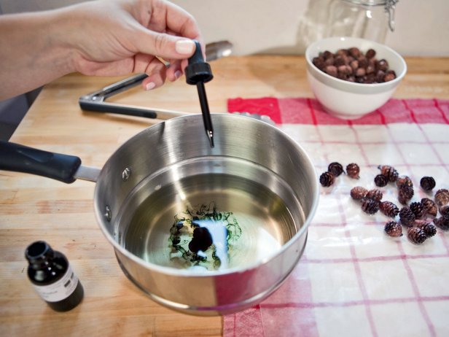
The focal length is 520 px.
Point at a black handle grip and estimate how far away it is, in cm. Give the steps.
Location: (116, 109)
Edges: (79, 103), (157, 114)
Size in the image = sqrt((157 - 79)^2 + (114 - 103)^2) = 79 px
True size ≈ 11.0 cm
Distance = focal length * true size / size in the image = 520 * 11.0 / 79 = 72.4 cm
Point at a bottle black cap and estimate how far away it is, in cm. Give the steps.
Location: (197, 68)
Edges: (197, 41), (198, 82)
Size in the image = sqrt((198 - 197)^2 + (82 - 41)^2) = 41 px
True size ≈ 4.2 cm
Distance = focal length * true size / size in the image = 520 * 4.2 / 41 = 53.3 cm
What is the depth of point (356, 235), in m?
0.600
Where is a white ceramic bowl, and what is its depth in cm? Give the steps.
Location: (348, 90)
Edges: (307, 78), (400, 80)
Size in the image = sqrt((400 - 307)^2 + (80 - 78)^2) = 93 px
True size ≈ 12.8 cm
Distance = focal length * true size / size in the image = 520 * 12.8 / 93 = 71.6 cm
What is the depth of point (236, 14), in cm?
81.3
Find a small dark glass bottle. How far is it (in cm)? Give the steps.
Location: (53, 277)
Edges: (31, 243), (73, 307)
Size in the image = sqrt((73 - 31)^2 + (307 - 243)^2) = 77 px
True size ≈ 7.4 cm
Distance = focal length * true size / size in the image = 520 * 7.4 / 77 = 50.0 cm
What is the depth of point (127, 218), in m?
0.589
